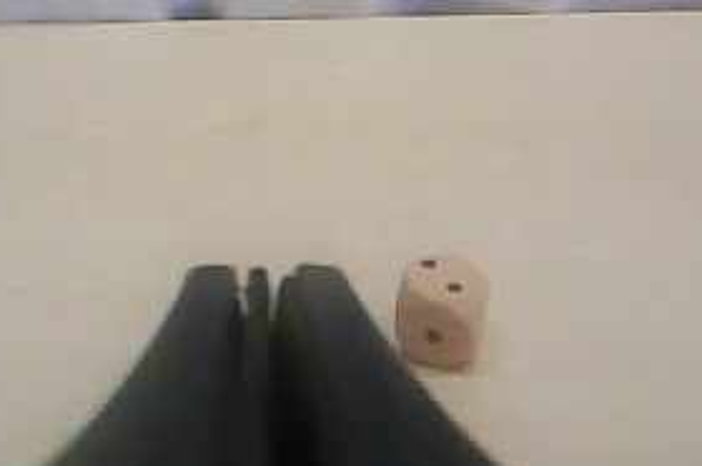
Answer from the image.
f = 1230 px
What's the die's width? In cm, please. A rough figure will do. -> 3 centimetres.
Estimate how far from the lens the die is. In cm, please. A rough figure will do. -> 42 centimetres.
